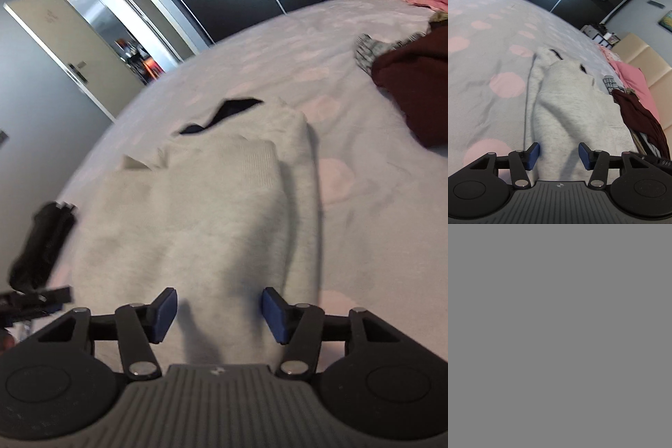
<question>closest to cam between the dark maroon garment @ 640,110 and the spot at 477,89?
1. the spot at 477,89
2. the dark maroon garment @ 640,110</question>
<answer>1. the spot at 477,89</answer>
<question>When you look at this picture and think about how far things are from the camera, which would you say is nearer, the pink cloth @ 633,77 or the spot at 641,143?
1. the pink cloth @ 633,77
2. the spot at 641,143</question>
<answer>2. the spot at 641,143</answer>
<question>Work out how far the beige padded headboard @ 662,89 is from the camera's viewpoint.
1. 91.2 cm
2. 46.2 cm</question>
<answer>1. 91.2 cm</answer>
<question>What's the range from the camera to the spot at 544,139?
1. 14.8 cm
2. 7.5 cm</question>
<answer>1. 14.8 cm</answer>
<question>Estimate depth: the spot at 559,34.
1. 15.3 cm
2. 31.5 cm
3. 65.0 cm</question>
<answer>3. 65.0 cm</answer>
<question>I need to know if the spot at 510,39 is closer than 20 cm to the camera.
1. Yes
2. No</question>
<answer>2. No</answer>
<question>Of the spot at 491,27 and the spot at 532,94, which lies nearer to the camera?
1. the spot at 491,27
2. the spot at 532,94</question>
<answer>2. the spot at 532,94</answer>
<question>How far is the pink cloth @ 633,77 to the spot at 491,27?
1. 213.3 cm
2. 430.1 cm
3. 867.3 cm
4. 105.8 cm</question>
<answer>4. 105.8 cm</answer>
